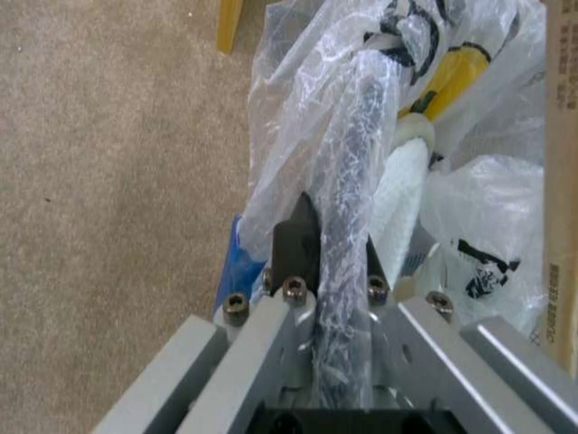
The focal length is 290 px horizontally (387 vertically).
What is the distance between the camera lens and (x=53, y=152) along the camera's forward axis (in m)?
0.37

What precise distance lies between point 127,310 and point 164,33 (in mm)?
335

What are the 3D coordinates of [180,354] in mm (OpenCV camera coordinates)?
(-27, 25, 72)

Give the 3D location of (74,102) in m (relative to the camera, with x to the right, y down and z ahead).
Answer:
(-0.292, -0.119, 0.396)

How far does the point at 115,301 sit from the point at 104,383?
66mm

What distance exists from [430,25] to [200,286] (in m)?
0.33

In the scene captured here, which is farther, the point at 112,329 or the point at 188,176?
the point at 188,176

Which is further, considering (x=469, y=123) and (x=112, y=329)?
(x=112, y=329)

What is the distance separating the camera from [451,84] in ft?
0.45

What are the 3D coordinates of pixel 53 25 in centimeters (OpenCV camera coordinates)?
(-34.3, -21.1, 42.3)

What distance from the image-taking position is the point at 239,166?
1.423 ft

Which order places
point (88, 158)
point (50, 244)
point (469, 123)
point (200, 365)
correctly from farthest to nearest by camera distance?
point (88, 158) → point (50, 244) → point (469, 123) → point (200, 365)

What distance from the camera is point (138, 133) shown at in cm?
40.7

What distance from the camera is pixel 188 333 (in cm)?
7.8

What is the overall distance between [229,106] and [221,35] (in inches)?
3.66

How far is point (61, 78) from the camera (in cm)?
40.1

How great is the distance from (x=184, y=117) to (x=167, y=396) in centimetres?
41.7

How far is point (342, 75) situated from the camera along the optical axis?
9.8 centimetres

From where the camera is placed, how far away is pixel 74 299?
324 millimetres

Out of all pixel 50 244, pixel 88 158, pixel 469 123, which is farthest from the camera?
pixel 88 158

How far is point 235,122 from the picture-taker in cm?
45.7

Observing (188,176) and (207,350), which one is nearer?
(207,350)

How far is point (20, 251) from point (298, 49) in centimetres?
37.4
